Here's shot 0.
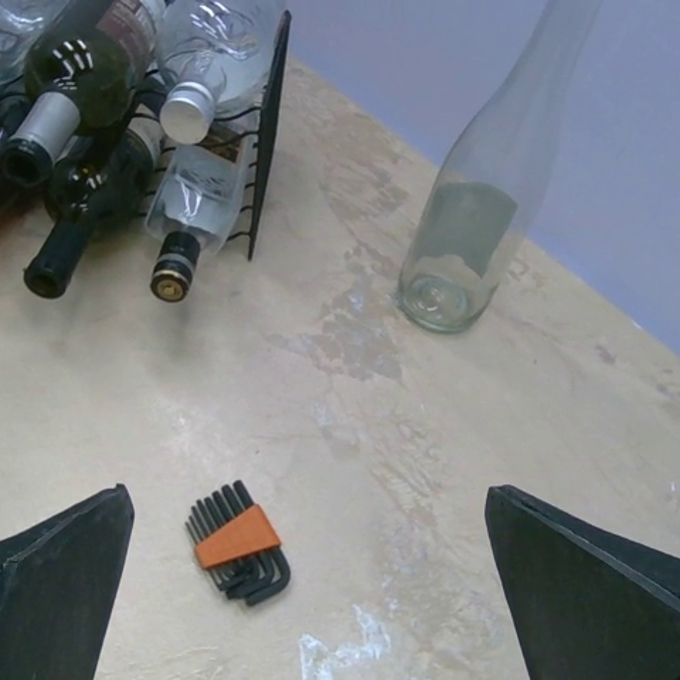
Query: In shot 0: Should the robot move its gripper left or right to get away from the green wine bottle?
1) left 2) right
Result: 2
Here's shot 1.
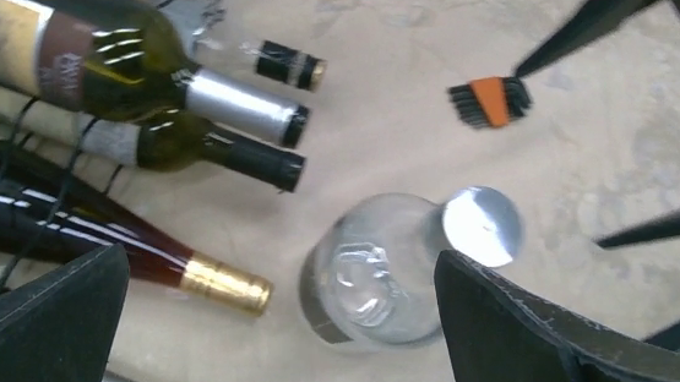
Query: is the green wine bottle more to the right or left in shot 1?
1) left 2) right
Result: 1
